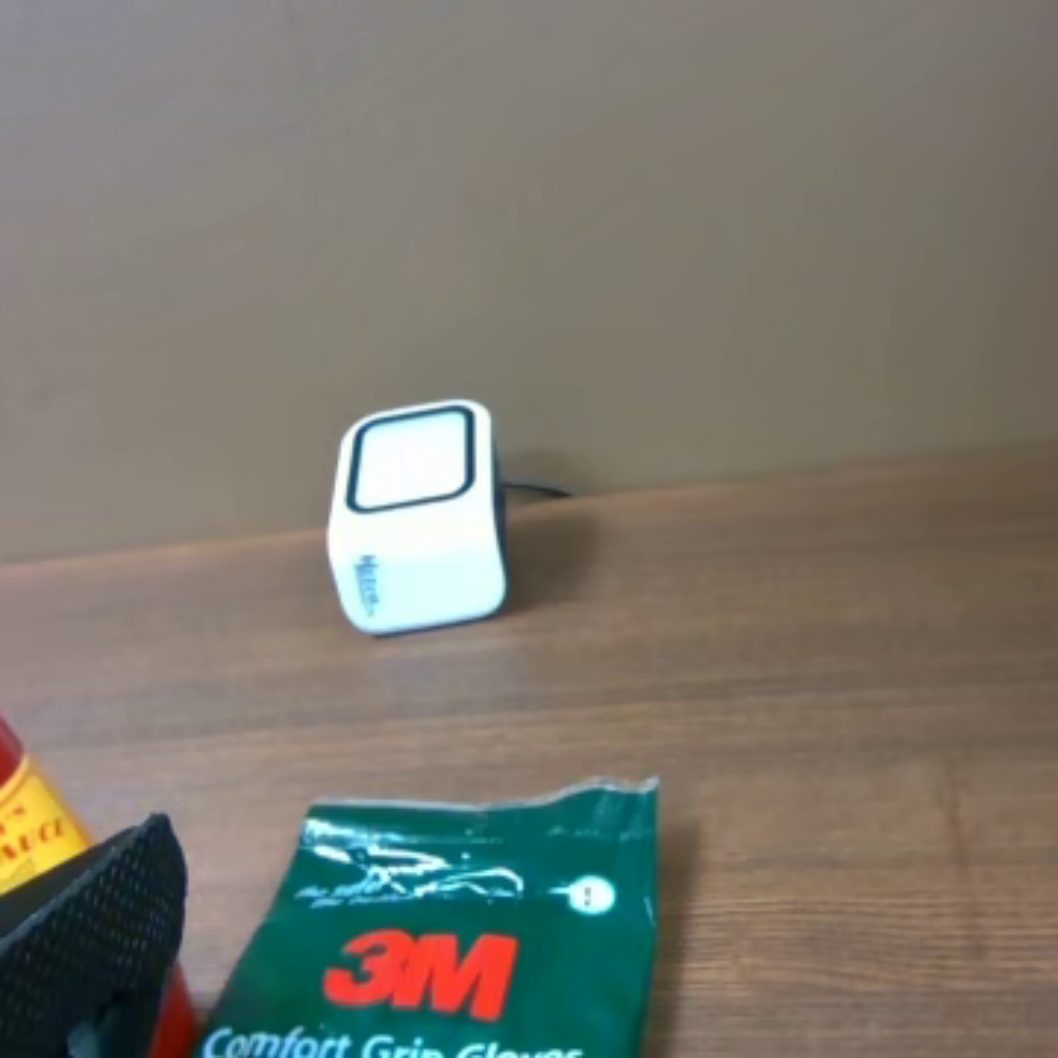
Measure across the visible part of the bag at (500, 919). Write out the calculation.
Actual span ≈ 13.2 cm
Opposite edges: (265, 919), (656, 919)
Span in the image = 656 - 265 = 391 px
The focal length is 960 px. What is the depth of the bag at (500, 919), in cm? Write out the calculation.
Distance from the camera = focal length * actual span / span in the image = 960 * 13.2 / 391 = 32.4 cm
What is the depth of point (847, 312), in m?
0.58
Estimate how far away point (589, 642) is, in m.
0.48
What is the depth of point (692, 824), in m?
0.36
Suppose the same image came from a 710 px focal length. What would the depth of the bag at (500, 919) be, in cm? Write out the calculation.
Distance from the camera = focal length * actual span / span in the image = 710 * 13.2 / 391 = 24.0 cm
